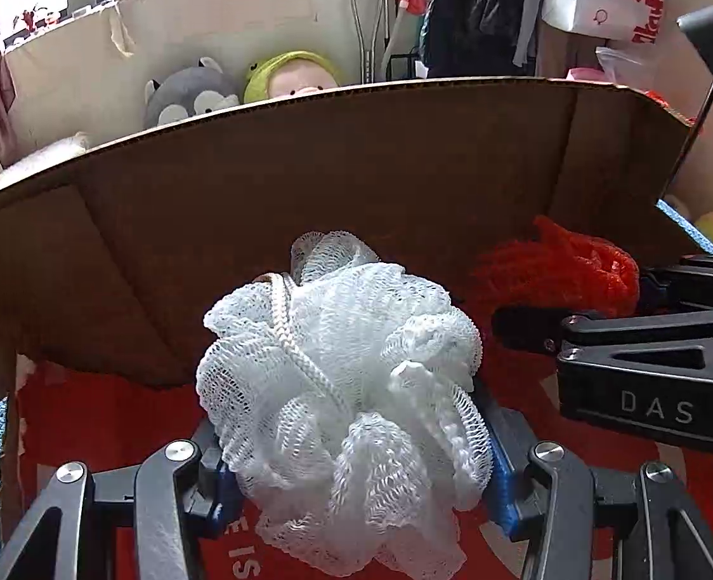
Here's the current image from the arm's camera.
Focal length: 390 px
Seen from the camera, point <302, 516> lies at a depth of 7.9 centimetres.
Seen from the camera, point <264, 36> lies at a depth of 131.4 centimetres.
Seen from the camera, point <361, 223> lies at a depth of 15.2 centimetres.
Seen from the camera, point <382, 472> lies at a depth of 7.8 centimetres.
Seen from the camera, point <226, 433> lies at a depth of 8.0 centimetres.
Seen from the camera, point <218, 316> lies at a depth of 9.5 centimetres.
